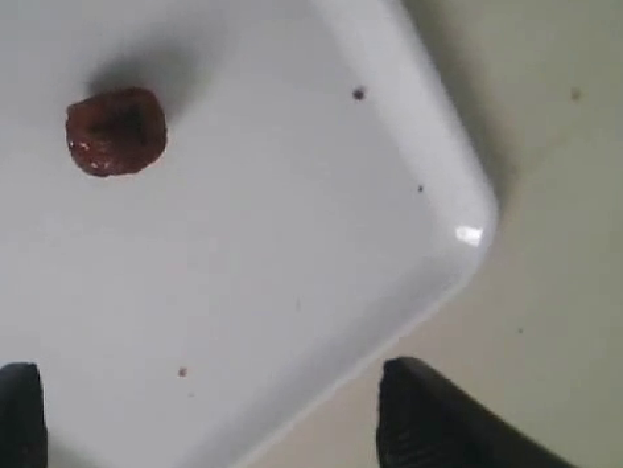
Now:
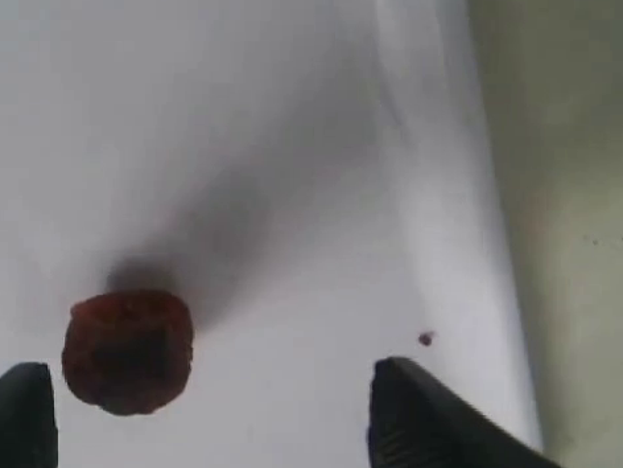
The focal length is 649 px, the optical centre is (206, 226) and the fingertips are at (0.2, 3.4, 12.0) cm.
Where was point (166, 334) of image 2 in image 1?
[140, 108]
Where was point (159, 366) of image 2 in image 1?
[139, 130]
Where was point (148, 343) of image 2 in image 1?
[128, 114]
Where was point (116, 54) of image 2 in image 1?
out of view
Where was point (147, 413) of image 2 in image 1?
[135, 172]
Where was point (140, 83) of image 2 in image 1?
out of view
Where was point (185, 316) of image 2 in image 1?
[154, 101]
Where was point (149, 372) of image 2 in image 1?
[133, 136]
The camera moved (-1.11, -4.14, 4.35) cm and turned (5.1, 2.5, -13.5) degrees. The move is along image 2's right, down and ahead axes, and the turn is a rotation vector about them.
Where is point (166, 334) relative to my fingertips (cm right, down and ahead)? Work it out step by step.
Same point in image 1: (140, 108)
Lens distortion: small
Corrected for the turn = (140, 108) rotated by (-5.1, -2.5, 13.5) degrees = (135, 151)
Disparity in y = 151 - 334 = -183 px
Pixels from centre = 151 - 226 = -75 px
Depth = (focal length · move down - pixels from centre · move ahead) / disparity = (649 · (-4.14) - (-75) · 4.35) / (-183) = (-2686.86 - (-326.25)) / (-183) = -2360.61 / (-183) = 12.9 cm
Right of the camera = (x - centre x) · depth / focal length = (166 - 206) · 12.9 / 649 = -0.8 cm
Down from the camera = (y - centre y) · depth / focal length = (334 - 226) · 12.9 / 649 = 2.1 cm
From the fingertips = (right, down, depth) - fingertips = (-0.8, 2.1, 12.9) - (0.2, 3.4, 12.0) = (-1.0, -1.3, 0.9) cm
Would the fingertips close on that exact spot? maybe
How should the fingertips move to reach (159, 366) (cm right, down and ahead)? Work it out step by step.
Same point in image 1: (139, 130)
Lens distortion: small
Corrected for the turn = (139, 130) rotated by (-5.1, -2.5, 13.5) degrees = (129, 171)
Disparity in y = 171 - 366 = -195 px
Pixels from centre = 171 - 226 = -55 px
Depth = (focal length · move down - pixels from centre · move ahead) / disparity = (649 · (-4.14) - (-55) · 4.35) / (-195) = (-2686.86 - (-239.25)) / (-195) = -2447.61 / (-195) = 12.6 cm
Right of the camera = (x - centre x) · depth / focal length = (159 - 206) · 12.6 / 649 = -0.9 cm
Down from the camera = (y - centre y) · depth / focal length = (366 - 226) · 12.6 / 649 = 2.7 cm
From the fingertips = (right, down, depth) - fingertips = (-0.9, 2.7, 12.6) - (0.2, 3.4, 12.0) = (-1.1, -0.7, 0.6) cm
Would the fingertips close on that exact spot? maybe
